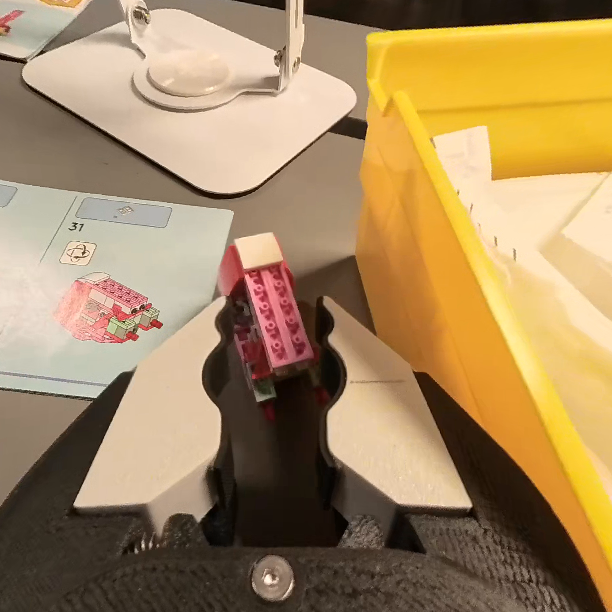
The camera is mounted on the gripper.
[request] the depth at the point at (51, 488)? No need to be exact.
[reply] ~6 centimetres
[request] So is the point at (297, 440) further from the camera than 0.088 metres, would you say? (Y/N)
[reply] Y
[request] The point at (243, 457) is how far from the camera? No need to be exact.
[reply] ~14 centimetres
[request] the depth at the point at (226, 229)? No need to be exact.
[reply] ~21 centimetres
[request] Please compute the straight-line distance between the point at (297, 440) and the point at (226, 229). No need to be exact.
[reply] ~13 centimetres
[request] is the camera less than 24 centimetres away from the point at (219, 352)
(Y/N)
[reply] Y
